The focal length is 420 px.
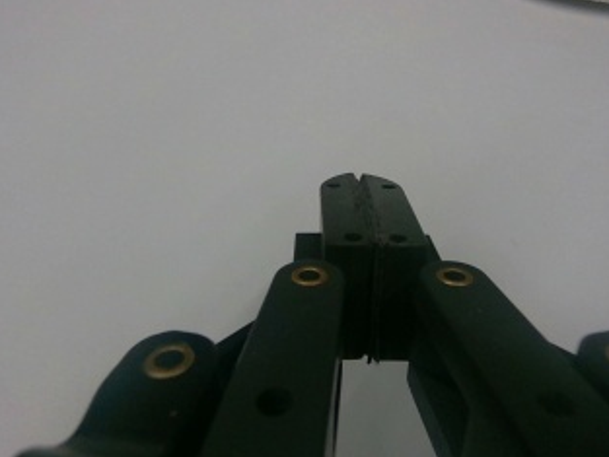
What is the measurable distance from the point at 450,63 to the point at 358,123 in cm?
5.1

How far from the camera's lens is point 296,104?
0.585 ft

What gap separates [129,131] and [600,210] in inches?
7.18

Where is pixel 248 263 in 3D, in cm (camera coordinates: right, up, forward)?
(-1.8, -1.2, 14.1)

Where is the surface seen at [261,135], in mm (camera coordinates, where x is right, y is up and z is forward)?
(-17, 38, 172)

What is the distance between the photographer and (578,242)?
0.407ft

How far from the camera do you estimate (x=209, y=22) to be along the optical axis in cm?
22.2

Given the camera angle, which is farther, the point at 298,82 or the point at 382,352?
the point at 298,82

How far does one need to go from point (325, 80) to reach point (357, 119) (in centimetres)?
2.8

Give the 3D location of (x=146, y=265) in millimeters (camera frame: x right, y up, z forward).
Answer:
(-53, -13, 147)

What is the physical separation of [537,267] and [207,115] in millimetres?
141

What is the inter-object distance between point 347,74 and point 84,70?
0.435ft

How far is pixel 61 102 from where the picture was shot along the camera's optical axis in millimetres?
206

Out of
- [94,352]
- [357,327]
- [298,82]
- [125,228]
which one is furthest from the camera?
[298,82]

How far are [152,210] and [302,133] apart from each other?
6.4cm

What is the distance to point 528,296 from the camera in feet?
0.388

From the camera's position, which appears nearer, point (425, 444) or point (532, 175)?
point (425, 444)

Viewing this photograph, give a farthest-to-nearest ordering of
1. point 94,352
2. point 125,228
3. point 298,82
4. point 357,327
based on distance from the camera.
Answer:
point 298,82
point 125,228
point 94,352
point 357,327

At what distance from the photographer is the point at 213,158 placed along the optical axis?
169 millimetres

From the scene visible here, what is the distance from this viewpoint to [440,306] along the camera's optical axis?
0.068 meters

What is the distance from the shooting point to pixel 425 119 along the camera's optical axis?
0.162 meters

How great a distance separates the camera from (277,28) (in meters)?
0.209

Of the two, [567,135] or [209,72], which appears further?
[209,72]
